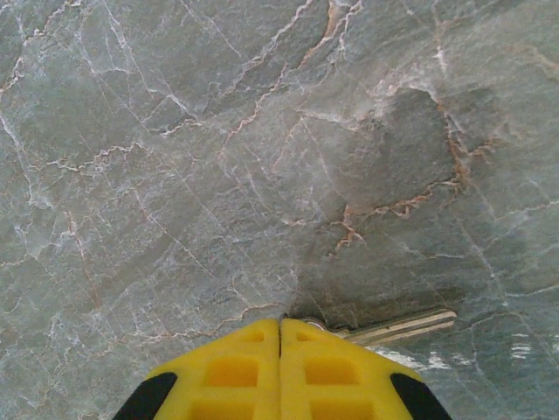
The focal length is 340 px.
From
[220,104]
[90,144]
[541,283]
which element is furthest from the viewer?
[90,144]

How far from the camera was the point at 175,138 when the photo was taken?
0.108 meters

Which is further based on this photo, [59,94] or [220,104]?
[59,94]

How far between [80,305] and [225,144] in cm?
9.8

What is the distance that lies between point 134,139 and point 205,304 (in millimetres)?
61

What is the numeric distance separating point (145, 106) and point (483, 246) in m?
0.106

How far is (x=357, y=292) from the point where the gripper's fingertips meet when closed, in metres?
0.023

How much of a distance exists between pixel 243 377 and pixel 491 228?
6.6 centimetres

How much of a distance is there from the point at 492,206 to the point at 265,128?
6.0 centimetres

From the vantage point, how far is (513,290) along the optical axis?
0.081 meters

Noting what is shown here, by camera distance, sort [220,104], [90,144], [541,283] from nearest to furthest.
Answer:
[541,283], [220,104], [90,144]

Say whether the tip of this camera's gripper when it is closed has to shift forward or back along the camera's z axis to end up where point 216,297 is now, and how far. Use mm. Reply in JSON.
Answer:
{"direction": "forward", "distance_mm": 20}

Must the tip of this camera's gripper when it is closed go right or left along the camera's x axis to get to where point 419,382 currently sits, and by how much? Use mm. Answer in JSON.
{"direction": "right", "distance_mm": 24}

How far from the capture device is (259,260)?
0.105m

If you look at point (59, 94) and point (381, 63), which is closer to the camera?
point (381, 63)

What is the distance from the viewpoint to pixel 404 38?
79 millimetres

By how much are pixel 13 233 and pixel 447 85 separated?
0.175m

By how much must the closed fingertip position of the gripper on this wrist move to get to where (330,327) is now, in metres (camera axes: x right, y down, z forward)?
(0.014, 0.000, 0.007)

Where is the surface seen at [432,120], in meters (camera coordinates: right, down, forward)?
(0.035, -0.021, 0.080)

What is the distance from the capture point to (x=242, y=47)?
0.309 ft

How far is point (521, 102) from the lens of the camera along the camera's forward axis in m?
0.074

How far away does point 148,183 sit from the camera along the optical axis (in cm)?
11.5

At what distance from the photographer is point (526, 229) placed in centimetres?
7.8

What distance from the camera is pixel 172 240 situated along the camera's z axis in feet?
0.381

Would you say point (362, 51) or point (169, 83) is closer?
point (362, 51)

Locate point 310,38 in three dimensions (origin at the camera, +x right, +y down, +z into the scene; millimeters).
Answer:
(7, -43, 87)

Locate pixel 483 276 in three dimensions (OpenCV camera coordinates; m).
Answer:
(0.049, 0.017, 0.083)
